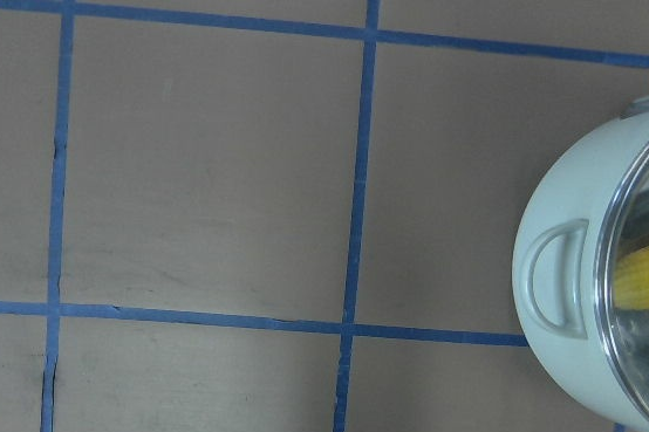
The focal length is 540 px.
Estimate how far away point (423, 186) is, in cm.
43.9
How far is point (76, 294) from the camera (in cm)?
43.4
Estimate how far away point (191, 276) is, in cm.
43.7
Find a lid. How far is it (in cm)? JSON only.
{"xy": [636, 256], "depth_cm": 38.2}
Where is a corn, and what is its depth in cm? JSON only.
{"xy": [644, 286], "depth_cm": 37.2}
